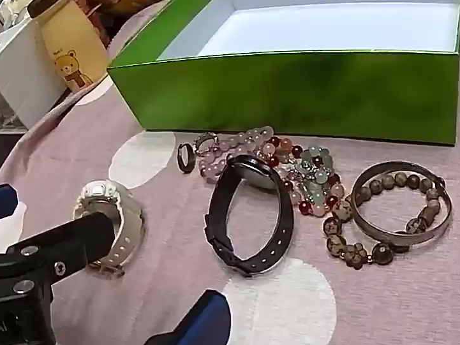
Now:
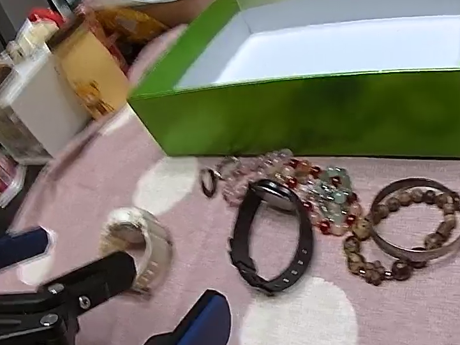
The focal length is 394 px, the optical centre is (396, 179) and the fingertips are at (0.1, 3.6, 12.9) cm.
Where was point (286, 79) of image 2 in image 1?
[271, 53]
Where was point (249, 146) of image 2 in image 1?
[229, 122]
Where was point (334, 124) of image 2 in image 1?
[317, 103]
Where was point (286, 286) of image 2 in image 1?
[263, 266]
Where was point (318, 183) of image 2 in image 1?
[299, 163]
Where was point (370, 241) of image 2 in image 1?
[351, 223]
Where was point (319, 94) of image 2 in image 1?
[303, 72]
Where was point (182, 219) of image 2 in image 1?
[156, 194]
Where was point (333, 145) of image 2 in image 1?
[315, 124]
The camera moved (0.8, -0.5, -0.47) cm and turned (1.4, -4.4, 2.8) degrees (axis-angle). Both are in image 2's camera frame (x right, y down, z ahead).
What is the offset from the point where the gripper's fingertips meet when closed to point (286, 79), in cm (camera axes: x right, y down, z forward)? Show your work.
Same point in image 1: (271, 53)
Lens distortion: too large to triangulate
Depth by eye ≈ 22.9 cm
Right of the camera ≈ -6.7 cm
Down from the camera ≈ -6.1 cm
From the fingertips = (right, down, depth) - fingertips = (-6.7, -6.1, 22.9) - (0.1, 3.6, 12.9) = (-6.8, -9.7, 10.0) cm
If I closed now, would that point be between the fingertips? no
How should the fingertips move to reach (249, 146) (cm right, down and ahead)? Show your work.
Same point in image 1: (229, 122)
Lens distortion: too large to triangulate
Depth by eye ≈ 29.0 cm
Right of the camera ≈ -11.4 cm
Down from the camera ≈ -2.5 cm
From the fingertips = (right, down, depth) - fingertips = (-11.4, -2.5, 29.0) - (0.1, 3.6, 12.9) = (-11.5, -6.1, 16.1) cm
If I closed now, would that point be between the fingertips? no
